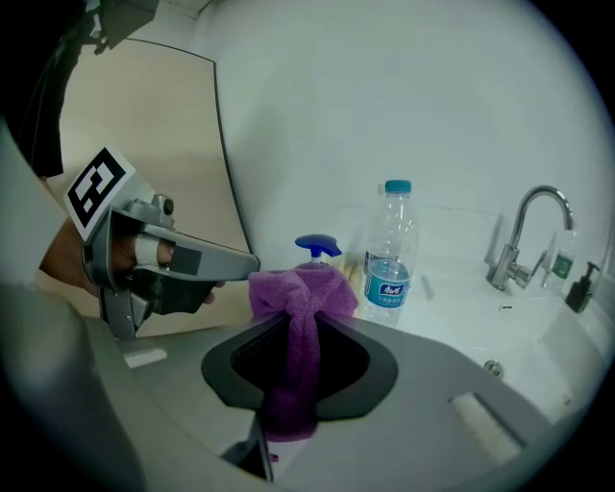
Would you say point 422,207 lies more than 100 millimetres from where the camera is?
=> yes
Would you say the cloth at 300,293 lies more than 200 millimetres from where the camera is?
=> no
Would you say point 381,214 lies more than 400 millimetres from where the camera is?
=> no
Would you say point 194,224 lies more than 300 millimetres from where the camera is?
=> yes
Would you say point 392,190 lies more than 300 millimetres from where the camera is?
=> no
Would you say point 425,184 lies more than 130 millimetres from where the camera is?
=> yes
